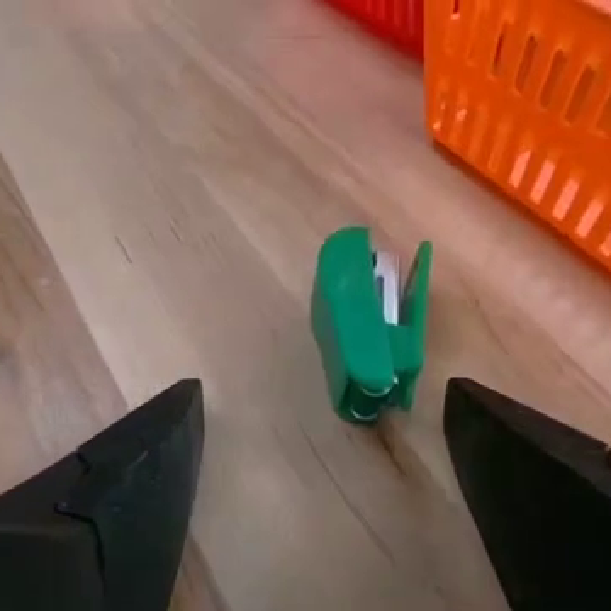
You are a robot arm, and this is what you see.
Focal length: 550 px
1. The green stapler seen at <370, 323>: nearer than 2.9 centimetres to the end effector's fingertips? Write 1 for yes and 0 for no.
1
